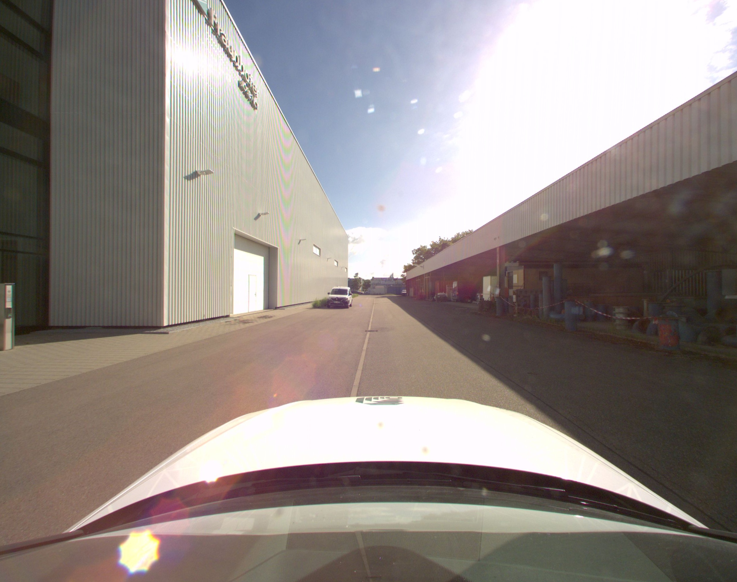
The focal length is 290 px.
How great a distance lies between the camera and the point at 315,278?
109 feet

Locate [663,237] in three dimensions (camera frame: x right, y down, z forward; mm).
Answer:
(18811, -3363, 17714)

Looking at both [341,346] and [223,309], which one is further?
[223,309]

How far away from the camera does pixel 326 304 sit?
83.7 ft

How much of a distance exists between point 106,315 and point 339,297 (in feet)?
48.9

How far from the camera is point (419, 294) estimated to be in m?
50.7

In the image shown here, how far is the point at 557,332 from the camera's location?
9.18 meters

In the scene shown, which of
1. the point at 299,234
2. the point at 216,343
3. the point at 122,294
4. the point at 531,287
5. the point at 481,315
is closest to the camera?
the point at 216,343

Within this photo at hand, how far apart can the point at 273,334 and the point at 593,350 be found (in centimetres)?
899

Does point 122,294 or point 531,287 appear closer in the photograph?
point 122,294

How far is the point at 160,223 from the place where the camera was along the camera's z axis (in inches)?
383

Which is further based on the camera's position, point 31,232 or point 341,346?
point 31,232

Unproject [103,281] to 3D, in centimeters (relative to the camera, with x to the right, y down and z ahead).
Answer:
(-890, -31, 984)

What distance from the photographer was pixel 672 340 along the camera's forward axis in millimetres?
6208

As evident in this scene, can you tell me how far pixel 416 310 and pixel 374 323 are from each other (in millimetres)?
7247

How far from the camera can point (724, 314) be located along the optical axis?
7.72 metres

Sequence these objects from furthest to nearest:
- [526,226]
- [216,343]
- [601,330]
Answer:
[526,226] > [601,330] > [216,343]

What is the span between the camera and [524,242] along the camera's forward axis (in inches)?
897

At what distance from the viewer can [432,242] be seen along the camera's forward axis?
7830 cm

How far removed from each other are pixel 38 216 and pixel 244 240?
26.8ft

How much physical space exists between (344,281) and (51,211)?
52.5 meters

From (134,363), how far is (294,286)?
63.9 feet

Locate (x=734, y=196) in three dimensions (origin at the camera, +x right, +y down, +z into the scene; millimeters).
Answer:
(14471, -3677, 10892)
